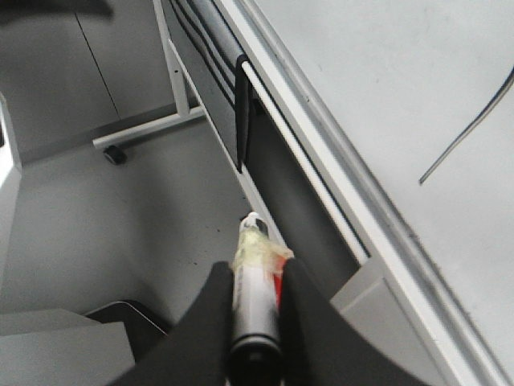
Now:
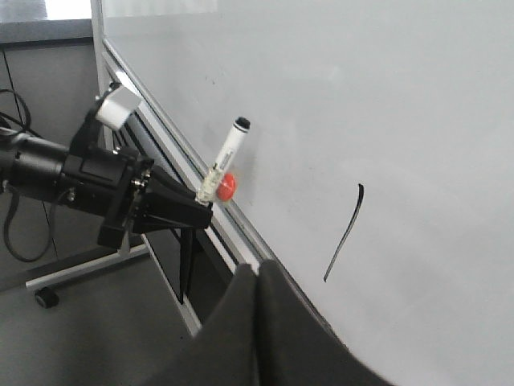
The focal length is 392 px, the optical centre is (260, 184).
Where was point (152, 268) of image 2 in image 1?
[212, 129]
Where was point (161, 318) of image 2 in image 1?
[223, 178]
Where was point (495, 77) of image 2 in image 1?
out of view
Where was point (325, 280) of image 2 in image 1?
[421, 183]
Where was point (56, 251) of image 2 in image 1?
[117, 111]
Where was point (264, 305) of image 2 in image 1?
on the gripper
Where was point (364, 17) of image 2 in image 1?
out of view
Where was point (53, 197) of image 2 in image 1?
moved
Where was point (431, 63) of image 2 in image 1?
out of view
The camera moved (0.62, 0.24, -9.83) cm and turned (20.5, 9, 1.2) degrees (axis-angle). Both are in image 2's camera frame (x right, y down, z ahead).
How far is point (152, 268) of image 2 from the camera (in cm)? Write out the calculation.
Match in image 1: (212, 129)
Lens distortion: small
Without the rotation = (212, 129) rotated by (-20.5, -9, -1.2) degrees = (146, 274)
Parallax in x = 146 - 152 = -6 px, too small to triangulate
Estimated depth: about 141.9 cm
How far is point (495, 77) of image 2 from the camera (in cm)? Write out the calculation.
Match in image 1: out of view, so can't triangulate
Estimated depth: about 19.0 cm
